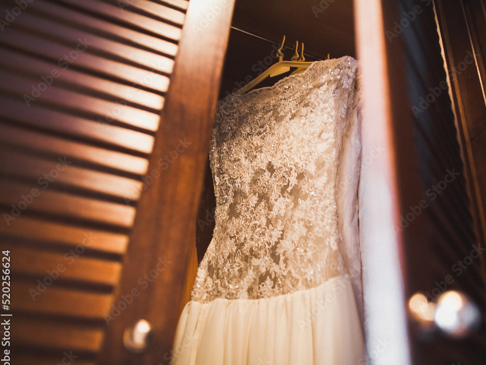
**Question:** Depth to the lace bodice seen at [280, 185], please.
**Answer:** Approximately 31.9 inches.

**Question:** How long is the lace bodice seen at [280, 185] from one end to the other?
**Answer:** It's about 15.7 inches long.

